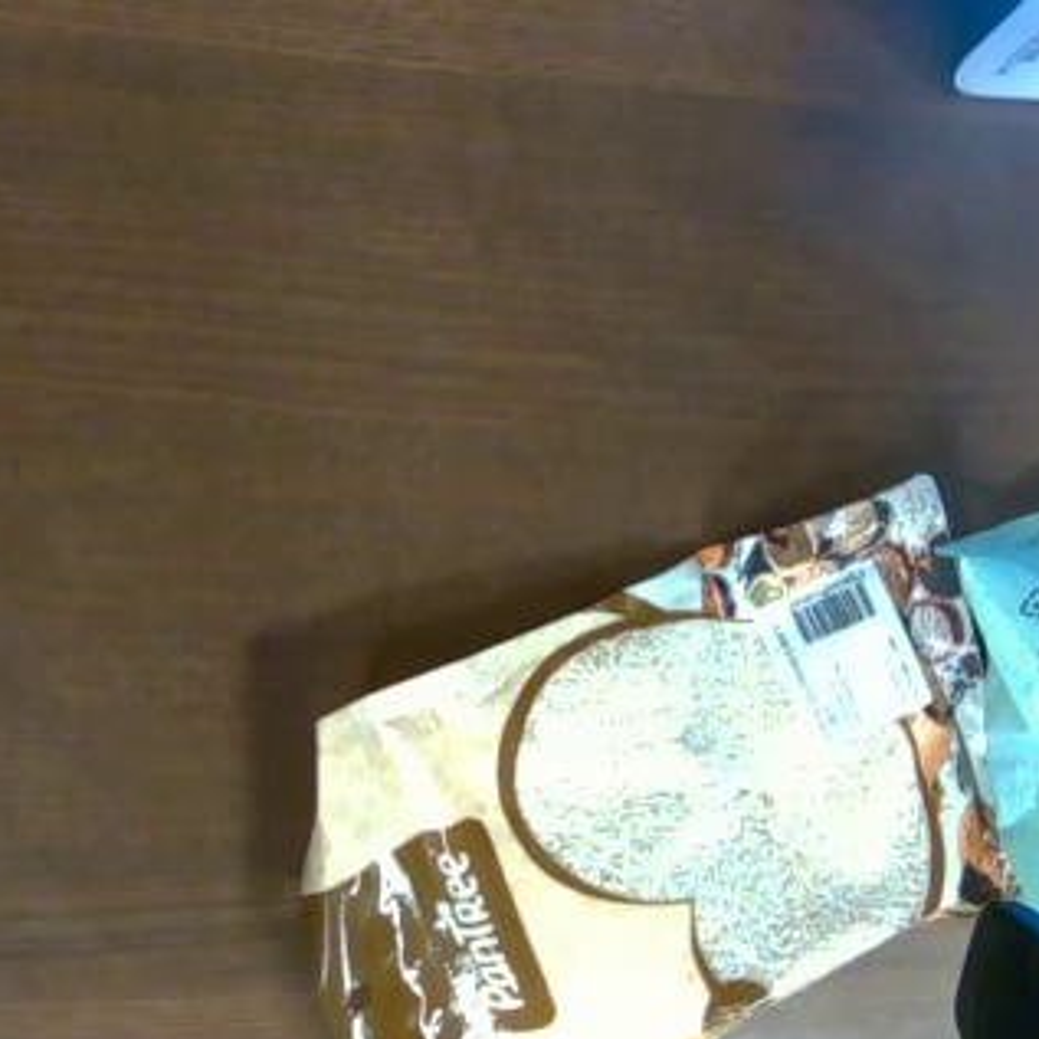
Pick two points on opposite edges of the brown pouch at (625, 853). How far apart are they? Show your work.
Actual span ≈ 22.3 cm
Edge pixels: (321, 987), (979, 699)
Span in the image = √((979 − 321)² + (987 − 699)²) = 718 px
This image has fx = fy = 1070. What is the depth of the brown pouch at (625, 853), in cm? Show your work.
Depth = focal length × actual span / span in the image = 1070 × 22.3 / 718 = 33.2 cm
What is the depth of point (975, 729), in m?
0.338
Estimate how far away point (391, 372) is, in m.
0.323
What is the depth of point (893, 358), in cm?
34.9
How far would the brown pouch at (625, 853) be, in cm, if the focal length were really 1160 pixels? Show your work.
Depth = focal length × actual span / span in the image = 1160 × 22.3 / 718 = 36.0 cm
